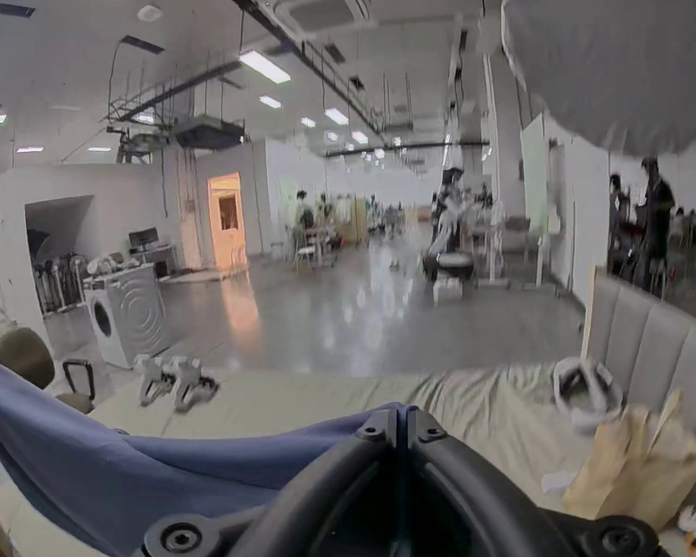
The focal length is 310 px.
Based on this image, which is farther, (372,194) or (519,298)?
(372,194)

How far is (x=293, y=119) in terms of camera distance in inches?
283.71

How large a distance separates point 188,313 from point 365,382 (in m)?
3.723

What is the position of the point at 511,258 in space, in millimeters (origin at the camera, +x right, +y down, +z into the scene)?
(2833, -372, 4897)

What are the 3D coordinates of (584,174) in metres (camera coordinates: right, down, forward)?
(2.215, -1.036, 2.272)

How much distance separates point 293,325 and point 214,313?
1409 mm

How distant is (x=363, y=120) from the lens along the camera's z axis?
695.5cm

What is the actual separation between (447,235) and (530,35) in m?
3.572

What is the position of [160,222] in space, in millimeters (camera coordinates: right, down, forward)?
(-4813, -1417, 7030)

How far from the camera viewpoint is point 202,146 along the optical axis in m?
6.734

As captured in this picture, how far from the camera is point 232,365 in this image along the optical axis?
240.9cm

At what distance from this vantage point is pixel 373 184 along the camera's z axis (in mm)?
7137

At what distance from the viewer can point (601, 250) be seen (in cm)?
201.1

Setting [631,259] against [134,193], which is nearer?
[631,259]

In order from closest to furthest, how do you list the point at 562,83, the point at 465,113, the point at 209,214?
the point at 562,83 → the point at 465,113 → the point at 209,214

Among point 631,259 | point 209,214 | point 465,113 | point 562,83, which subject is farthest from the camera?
point 209,214

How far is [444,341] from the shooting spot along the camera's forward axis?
2.401 m

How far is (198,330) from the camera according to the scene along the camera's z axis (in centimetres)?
333.2

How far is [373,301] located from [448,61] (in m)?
6.285

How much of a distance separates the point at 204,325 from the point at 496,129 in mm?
5740

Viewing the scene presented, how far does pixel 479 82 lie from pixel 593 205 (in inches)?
205.82

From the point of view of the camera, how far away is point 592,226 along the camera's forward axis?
2178mm
